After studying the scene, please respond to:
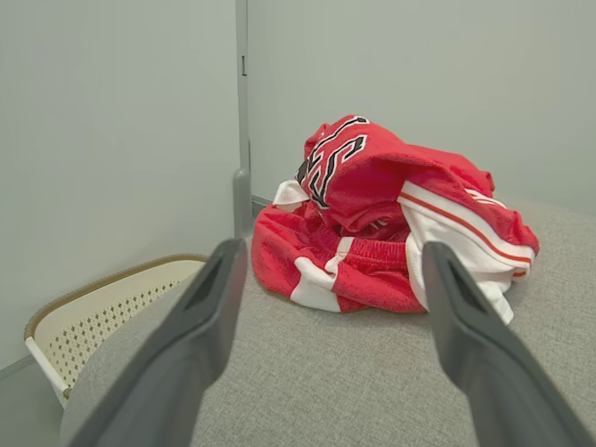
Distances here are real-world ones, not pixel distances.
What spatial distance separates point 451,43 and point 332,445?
757 millimetres

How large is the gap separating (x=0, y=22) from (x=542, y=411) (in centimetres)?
60.8

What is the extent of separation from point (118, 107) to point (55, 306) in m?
0.304

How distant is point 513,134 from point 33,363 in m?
0.877

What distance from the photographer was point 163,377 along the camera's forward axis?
0.069 meters

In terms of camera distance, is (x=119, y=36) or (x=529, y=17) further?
(x=529, y=17)

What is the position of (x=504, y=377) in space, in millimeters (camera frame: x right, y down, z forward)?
(34, 25, 69)

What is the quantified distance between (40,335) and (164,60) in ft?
1.439

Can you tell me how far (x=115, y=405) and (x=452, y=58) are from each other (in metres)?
0.859

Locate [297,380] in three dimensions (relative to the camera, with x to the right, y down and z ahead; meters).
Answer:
(0.000, 0.098, 0.270)

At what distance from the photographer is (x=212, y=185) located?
32.46 inches

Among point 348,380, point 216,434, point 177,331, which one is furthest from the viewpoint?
point 348,380

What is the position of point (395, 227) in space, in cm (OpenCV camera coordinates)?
(7.2, 0.3, 32.2)

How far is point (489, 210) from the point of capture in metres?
0.294

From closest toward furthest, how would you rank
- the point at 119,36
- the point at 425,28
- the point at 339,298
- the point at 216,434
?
1. the point at 216,434
2. the point at 339,298
3. the point at 119,36
4. the point at 425,28

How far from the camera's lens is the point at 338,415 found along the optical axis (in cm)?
25.0

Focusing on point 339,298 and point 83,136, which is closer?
point 339,298

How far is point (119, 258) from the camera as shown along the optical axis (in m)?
0.710

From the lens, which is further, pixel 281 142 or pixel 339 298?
pixel 281 142

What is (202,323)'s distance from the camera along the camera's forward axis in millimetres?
78

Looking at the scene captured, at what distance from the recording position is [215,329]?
0.262ft

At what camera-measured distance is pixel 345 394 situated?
0.857 ft

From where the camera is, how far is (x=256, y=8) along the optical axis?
0.968 meters
